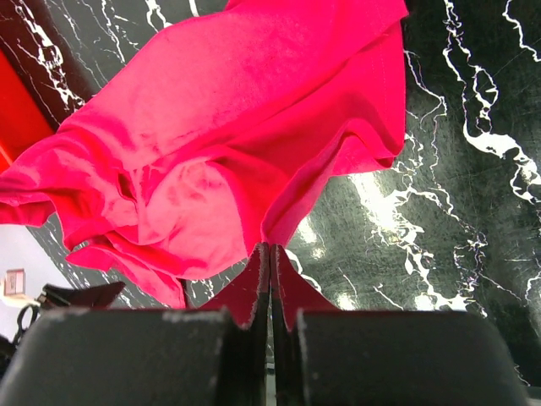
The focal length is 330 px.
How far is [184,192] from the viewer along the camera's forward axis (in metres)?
0.361

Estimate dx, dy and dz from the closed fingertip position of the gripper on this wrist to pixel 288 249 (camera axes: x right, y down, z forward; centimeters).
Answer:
(1.8, 2.7, 21.4)

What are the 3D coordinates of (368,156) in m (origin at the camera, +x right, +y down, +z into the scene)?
(0.073, -0.038, 0.255)

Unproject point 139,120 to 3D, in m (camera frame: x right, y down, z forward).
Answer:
(-0.153, -0.097, 0.373)

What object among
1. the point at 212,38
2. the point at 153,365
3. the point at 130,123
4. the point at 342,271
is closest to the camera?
the point at 153,365

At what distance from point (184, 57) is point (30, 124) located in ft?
1.037

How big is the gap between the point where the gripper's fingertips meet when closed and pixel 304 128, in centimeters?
15.7

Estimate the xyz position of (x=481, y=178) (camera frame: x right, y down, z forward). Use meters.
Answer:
(0.146, -0.020, 0.231)

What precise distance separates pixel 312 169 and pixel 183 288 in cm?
39.6

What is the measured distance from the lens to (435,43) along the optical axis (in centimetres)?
20.6

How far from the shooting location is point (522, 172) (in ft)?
0.709

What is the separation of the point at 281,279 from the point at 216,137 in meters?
0.249

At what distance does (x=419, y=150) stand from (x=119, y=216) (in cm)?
41.5

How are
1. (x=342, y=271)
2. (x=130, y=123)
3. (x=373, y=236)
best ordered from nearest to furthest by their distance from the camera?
(x=373, y=236) < (x=342, y=271) < (x=130, y=123)

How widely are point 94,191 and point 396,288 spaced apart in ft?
1.378

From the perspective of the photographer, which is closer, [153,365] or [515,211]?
[153,365]

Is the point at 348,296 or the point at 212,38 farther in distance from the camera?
the point at 348,296

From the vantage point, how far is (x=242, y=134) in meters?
0.310

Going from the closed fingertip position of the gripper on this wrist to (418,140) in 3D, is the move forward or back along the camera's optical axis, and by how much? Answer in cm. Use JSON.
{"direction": "forward", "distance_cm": 9.1}

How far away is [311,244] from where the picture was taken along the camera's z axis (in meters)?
0.344

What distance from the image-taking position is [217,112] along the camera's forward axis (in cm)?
31.3

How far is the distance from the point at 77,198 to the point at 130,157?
0.152 meters

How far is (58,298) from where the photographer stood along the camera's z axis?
0.519 m

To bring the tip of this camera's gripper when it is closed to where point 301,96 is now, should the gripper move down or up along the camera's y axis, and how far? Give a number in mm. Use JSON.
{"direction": "up", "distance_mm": 106}

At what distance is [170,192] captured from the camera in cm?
36.1

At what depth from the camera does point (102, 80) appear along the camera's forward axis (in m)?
0.382
